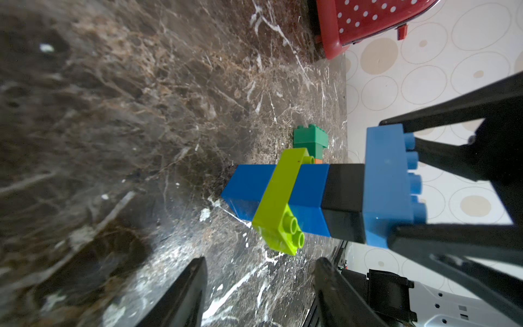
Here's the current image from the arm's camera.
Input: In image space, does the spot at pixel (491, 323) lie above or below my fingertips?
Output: below
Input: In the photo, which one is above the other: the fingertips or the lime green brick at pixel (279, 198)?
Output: the lime green brick at pixel (279, 198)
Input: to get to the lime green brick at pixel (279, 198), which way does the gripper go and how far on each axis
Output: 1.3 cm right, then 1.8 cm up, then 3.1 cm forward
